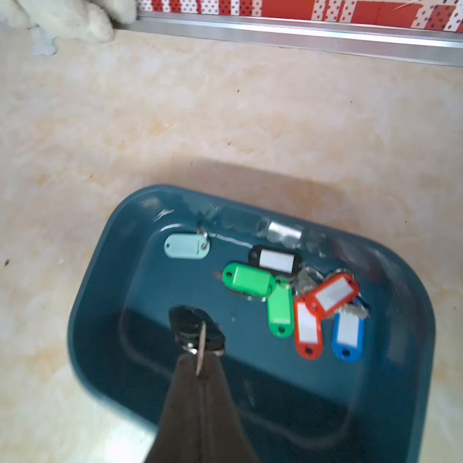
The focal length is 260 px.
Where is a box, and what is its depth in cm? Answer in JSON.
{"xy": [94, 288], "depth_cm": 23.1}
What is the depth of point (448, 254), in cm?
22.5
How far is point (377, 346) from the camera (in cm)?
21.0
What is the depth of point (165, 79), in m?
0.345
